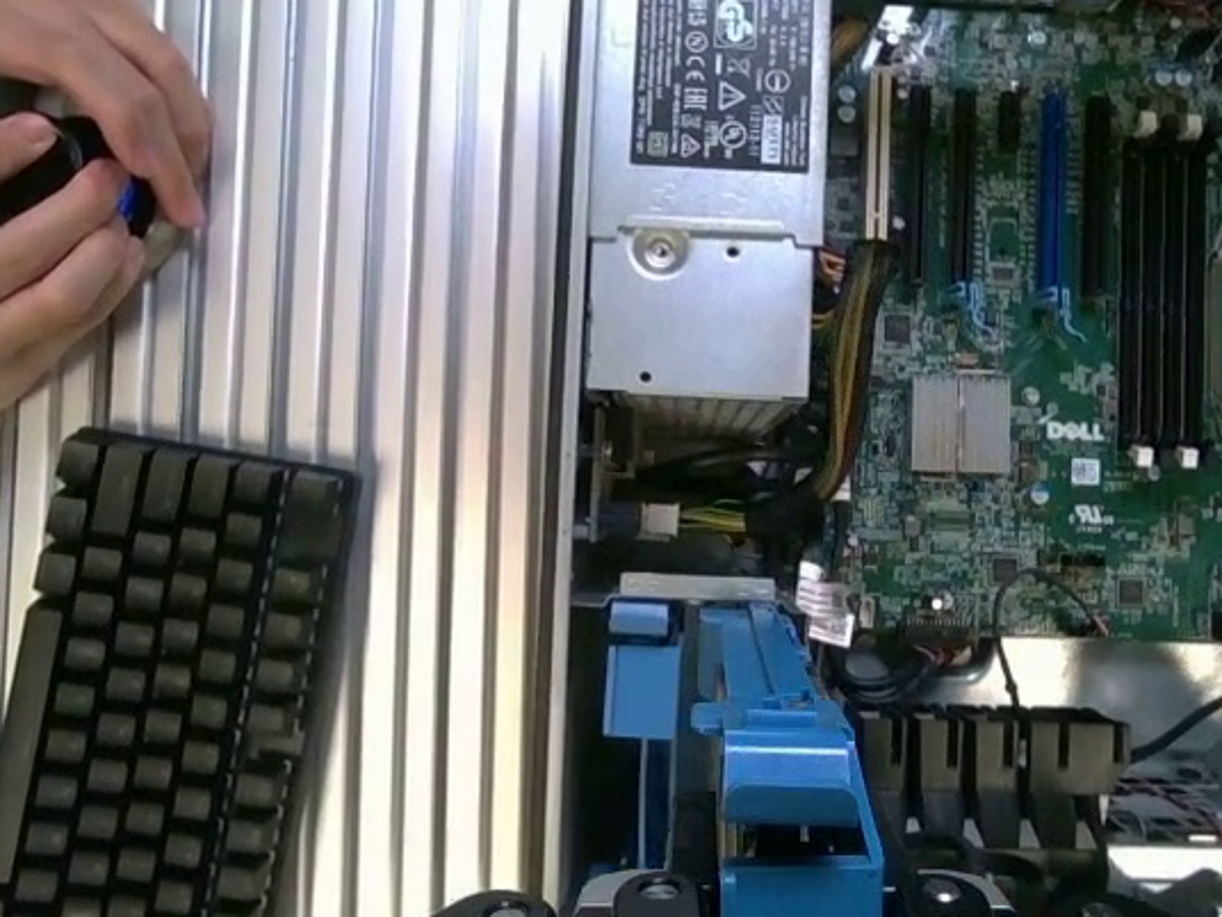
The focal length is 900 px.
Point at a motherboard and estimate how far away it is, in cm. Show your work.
Position in the image: (1152, 372)
Endpoints: (1133, 12), (1133, 637)
Apparent span = 637 - 12 = 625 px
True span ~ 28.2 cm
Depth = focal length * true span / apparent span = 900 * 28.2 / 625 = 40.6 cm
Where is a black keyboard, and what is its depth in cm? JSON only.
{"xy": [190, 566], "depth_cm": 37.2}
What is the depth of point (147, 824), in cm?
36.5
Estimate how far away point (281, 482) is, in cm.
37.8
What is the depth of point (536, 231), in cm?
41.5
